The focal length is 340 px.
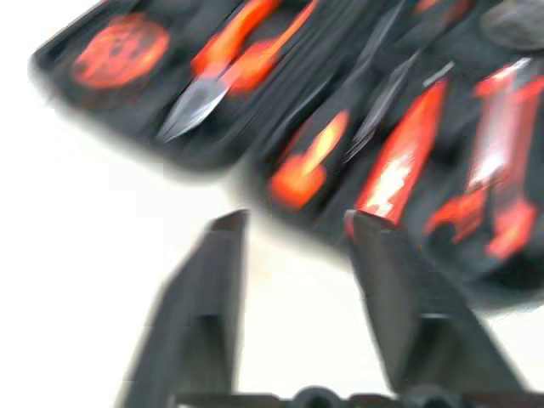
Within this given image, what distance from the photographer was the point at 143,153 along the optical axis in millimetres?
179

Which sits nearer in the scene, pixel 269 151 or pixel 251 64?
pixel 269 151

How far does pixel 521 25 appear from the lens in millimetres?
224

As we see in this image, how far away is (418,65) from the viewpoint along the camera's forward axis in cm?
19.7

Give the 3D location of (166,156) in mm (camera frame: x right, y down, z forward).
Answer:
(-51, -23, 160)

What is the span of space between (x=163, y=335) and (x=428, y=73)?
0.645 feet

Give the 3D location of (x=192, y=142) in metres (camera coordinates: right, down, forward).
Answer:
(-0.038, -0.030, 0.160)

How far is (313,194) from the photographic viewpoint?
0.15 metres

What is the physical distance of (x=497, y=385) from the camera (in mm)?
60

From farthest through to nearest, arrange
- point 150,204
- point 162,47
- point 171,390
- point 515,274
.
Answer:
point 162,47
point 150,204
point 515,274
point 171,390

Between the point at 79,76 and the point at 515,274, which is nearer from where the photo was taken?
the point at 515,274

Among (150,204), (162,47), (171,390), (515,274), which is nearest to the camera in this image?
(171,390)

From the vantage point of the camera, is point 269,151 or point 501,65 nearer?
point 269,151

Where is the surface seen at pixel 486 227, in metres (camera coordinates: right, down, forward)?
(0.095, 0.010, 0.147)

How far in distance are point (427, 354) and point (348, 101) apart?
0.444 ft

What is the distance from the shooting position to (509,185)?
15.7cm

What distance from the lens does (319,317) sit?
0.454 feet

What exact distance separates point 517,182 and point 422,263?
0.12m

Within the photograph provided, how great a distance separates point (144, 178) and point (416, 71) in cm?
16.4

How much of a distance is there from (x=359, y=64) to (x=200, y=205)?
0.12 meters

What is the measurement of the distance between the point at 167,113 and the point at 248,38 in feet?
0.25

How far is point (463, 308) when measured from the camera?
7.4cm

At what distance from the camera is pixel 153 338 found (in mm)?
71
